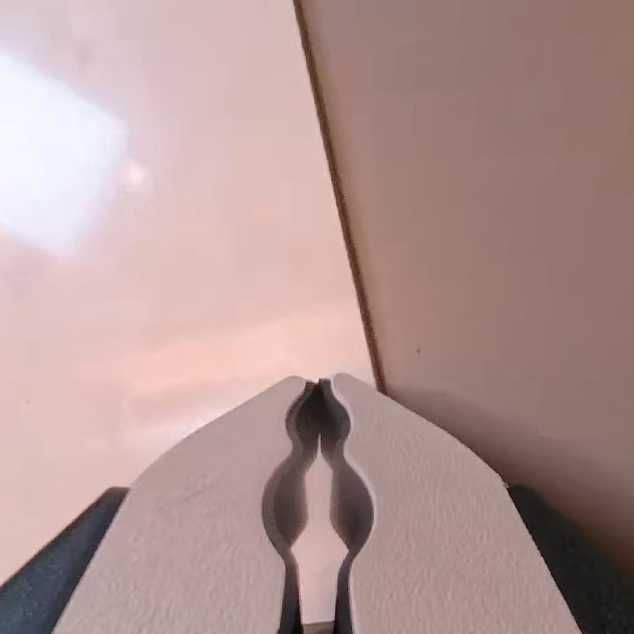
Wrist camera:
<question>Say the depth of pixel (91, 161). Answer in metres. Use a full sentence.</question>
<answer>In camera coordinates, pixel (91, 161) has a depth of 0.20 metres.</answer>
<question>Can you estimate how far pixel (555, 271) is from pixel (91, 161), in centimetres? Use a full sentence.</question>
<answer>The Euclidean distance from pixel (91, 161) to pixel (555, 271) measures 14 centimetres.</answer>
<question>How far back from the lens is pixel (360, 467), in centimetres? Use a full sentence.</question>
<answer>Pixel (360, 467) lies at roughly 10 centimetres from the camera.</answer>
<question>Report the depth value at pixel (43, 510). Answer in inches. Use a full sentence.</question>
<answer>Pixel (43, 510) has a depth from the camera of 7 inches.</answer>
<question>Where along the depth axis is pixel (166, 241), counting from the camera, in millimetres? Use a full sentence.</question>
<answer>The z-distance from the camera to pixel (166, 241) is 182 millimetres.</answer>
